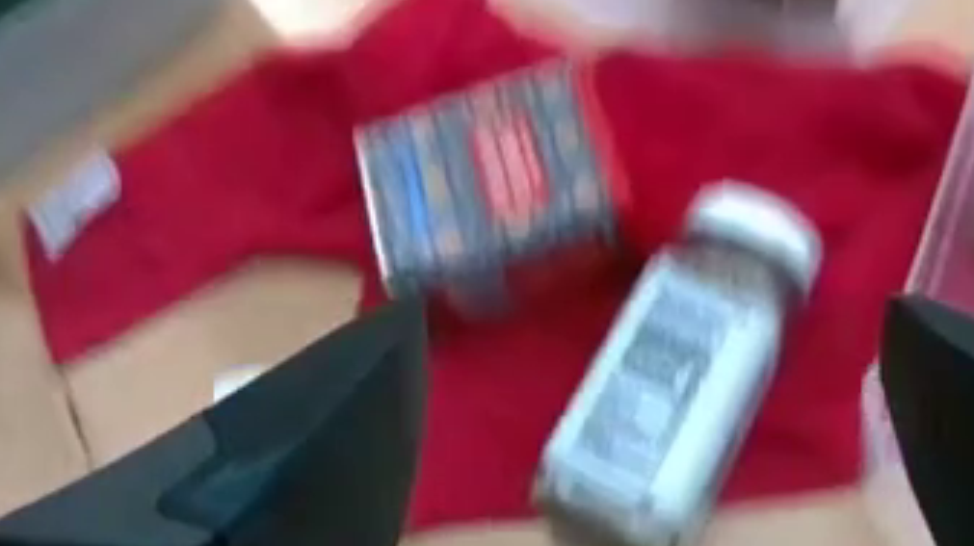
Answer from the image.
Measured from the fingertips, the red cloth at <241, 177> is 289 mm away.
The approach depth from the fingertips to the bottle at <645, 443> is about 111 mm.
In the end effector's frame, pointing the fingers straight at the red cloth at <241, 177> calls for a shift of 142 mm left and 72 mm down.
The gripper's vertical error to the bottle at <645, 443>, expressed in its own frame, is 98 mm down.
